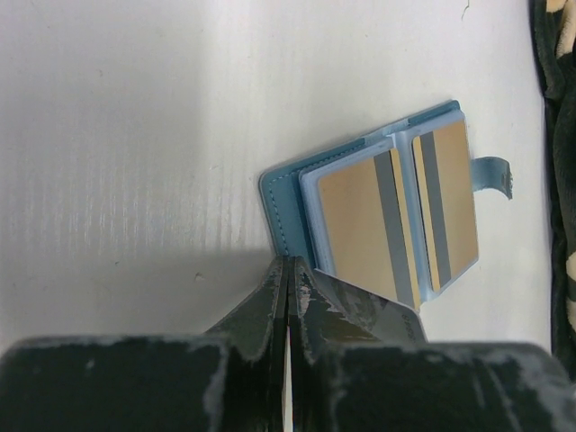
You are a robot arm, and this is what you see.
1. Looking at this photo, what's the depth of the spot at pixel (573, 87)? [mm]
328 mm
2. I'd like to know the distance between the spot at pixel (205, 413) and the spot at pixel (573, 87). [mm]
411 mm
3. Which of the two, the spot at pixel (255, 342) or the spot at pixel (532, 280), is further from the camera?
the spot at pixel (532, 280)
4. The spot at pixel (532, 280) from the spot at pixel (405, 262), distance? [mm]
243 mm
5. what is distance of the spot at pixel (405, 262) to the camera
[mm]
191 mm
6. Hey, which is nearer the camera, the spot at pixel (205, 413) or the spot at pixel (537, 33)?
the spot at pixel (205, 413)
7. How far away does the spot at pixel (337, 134) sit from the point where this was shot? [mm]
171 mm
